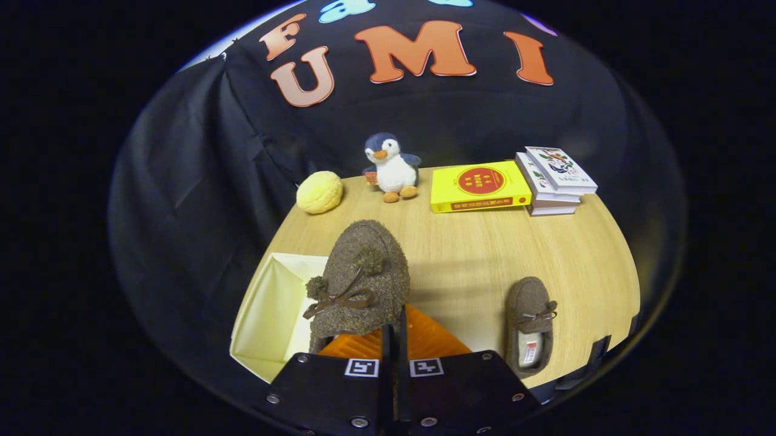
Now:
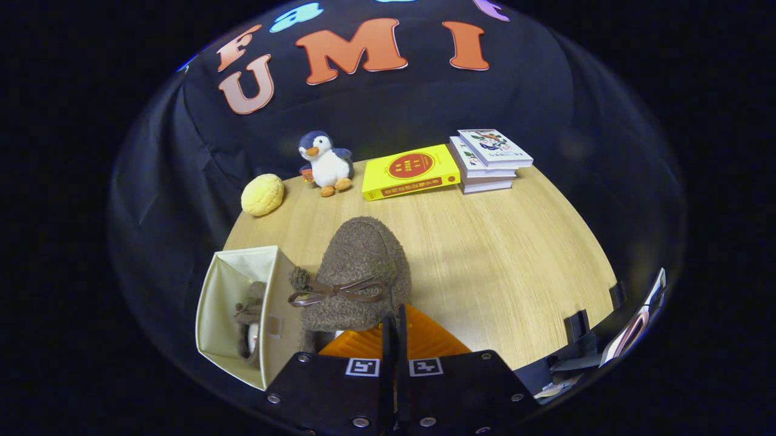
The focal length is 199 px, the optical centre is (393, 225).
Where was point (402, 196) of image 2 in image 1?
[470, 212]
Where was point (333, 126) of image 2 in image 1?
[398, 129]
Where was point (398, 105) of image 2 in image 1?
[467, 114]
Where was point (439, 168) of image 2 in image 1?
[511, 187]
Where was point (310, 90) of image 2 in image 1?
[371, 88]
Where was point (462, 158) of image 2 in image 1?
[532, 179]
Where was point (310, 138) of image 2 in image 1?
[378, 140]
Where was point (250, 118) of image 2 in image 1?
[306, 111]
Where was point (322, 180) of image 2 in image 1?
[387, 185]
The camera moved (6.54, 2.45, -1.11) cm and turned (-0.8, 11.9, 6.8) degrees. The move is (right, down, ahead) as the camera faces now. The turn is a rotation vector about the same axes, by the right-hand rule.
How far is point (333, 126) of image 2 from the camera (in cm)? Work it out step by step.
Same point in image 1: (398, 129)
Lens distortion: too large to triangulate
Depth by eye ≈ 64.3 cm
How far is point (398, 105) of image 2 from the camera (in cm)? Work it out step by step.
Same point in image 1: (467, 114)
Lens distortion: too large to triangulate
Depth by eye ≈ 56.7 cm
